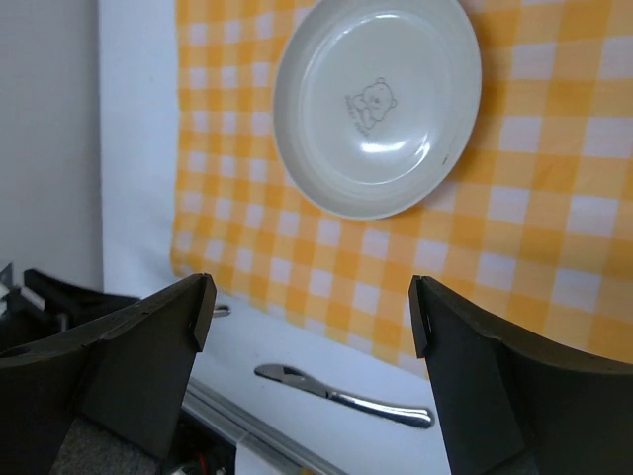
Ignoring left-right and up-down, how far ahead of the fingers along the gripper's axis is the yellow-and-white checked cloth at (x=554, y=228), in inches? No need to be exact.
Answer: 4 in
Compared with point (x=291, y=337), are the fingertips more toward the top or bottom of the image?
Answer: top
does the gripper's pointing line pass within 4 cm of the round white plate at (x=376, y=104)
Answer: no
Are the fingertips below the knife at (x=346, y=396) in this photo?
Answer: no
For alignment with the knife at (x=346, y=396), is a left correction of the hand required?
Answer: no
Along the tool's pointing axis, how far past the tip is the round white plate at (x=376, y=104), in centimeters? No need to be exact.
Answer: 22 cm
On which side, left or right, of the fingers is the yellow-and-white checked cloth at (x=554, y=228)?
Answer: right
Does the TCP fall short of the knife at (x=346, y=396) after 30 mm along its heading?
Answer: yes
